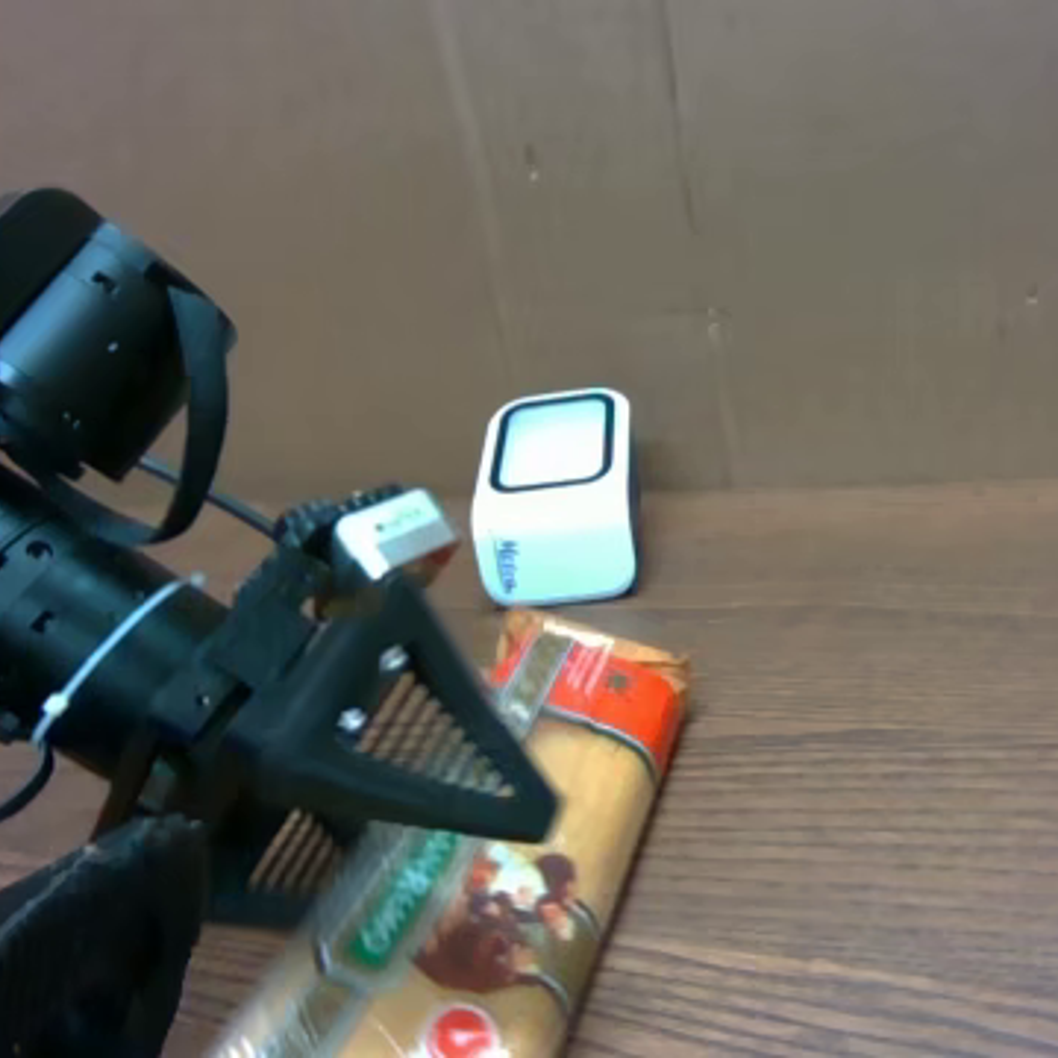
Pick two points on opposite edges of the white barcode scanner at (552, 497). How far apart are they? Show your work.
Physical span ~ 9.2 cm
Edges: (473, 503), (634, 491)
Apparent span = sqrt((634 - 473)**2 + (503 - 491)**2) = 161 px
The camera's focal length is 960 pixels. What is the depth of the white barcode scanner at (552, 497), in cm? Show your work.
Depth = focal length * physical span / apparent span = 960 * 9.2 / 161 = 54.9 cm
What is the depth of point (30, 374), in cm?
23.6
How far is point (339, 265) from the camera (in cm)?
68.7
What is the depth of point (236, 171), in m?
0.678
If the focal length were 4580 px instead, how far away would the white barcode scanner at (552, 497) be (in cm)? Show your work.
Depth = focal length * physical span / apparent span = 4580 * 9.2 / 161 = 261.7 cm
